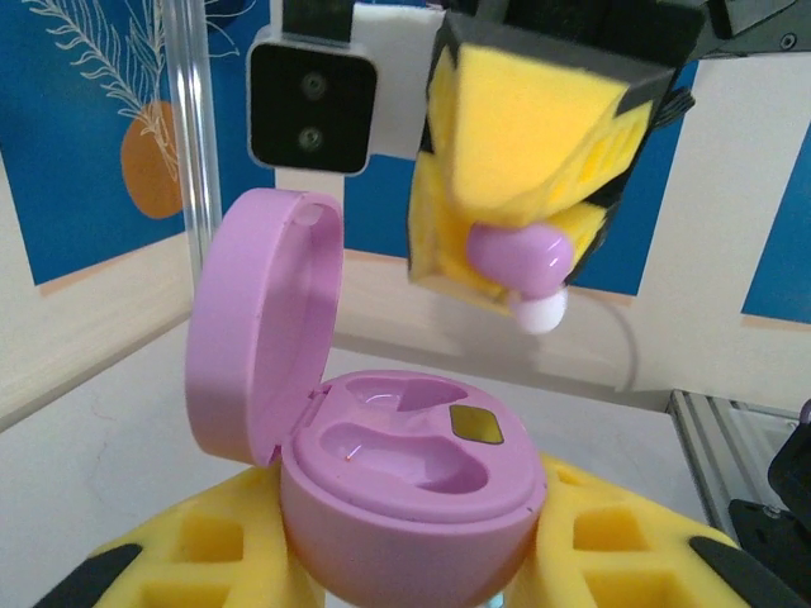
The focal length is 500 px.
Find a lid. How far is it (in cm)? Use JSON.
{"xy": [249, 288], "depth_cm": 6.1}
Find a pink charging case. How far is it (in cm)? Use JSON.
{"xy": [370, 431], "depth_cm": 7.7}
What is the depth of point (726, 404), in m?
0.653
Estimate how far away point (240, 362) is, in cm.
6.1
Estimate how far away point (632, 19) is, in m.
0.130
